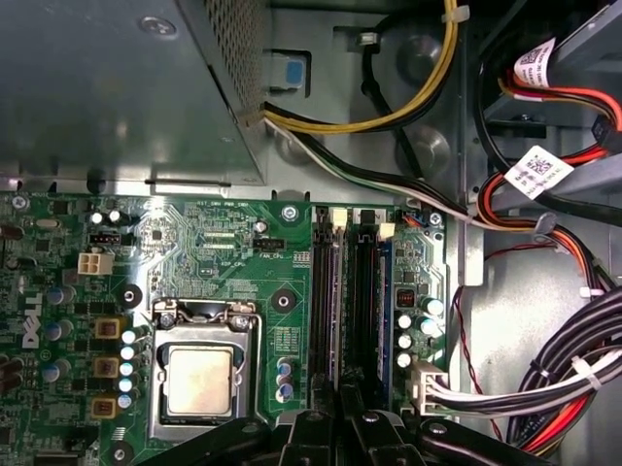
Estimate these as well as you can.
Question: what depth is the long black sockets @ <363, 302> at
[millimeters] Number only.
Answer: 180

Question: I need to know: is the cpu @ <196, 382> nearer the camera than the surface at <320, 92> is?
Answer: Yes

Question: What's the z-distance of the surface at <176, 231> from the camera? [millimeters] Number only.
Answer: 190

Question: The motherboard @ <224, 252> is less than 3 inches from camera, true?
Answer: No

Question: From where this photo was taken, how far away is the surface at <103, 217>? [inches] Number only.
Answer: 7.2

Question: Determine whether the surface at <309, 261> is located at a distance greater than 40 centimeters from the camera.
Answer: No

